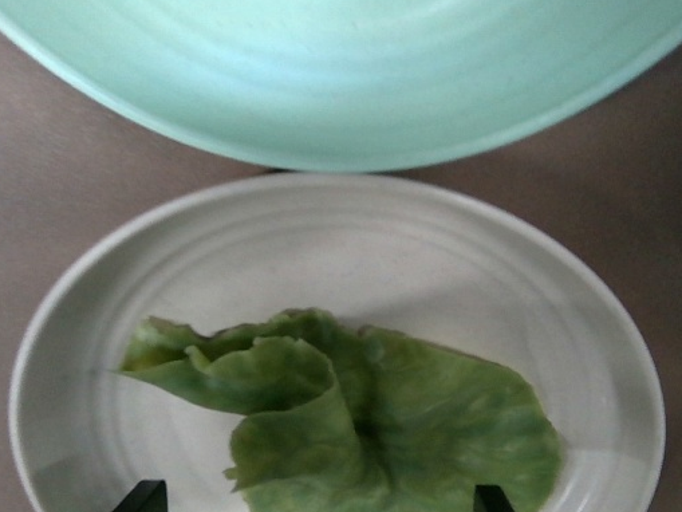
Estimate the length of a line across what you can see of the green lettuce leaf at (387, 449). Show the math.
True span ≈ 14.5 cm
Opposite edges: (133, 377), (548, 495)
Span in the image = √((548 - 133)² + (495 - 377)²) = 431 px
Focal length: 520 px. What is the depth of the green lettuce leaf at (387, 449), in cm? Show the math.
Depth = focal length × true span / span in the image = 520 × 14.5 / 431 = 17.5 cm
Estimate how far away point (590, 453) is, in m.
0.174
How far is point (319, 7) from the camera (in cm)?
11.8
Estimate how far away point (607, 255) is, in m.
0.152
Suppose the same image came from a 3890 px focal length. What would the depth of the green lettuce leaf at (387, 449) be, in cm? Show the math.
Depth = focal length × true span / span in the image = 3890 × 14.5 / 431 = 130.9 cm
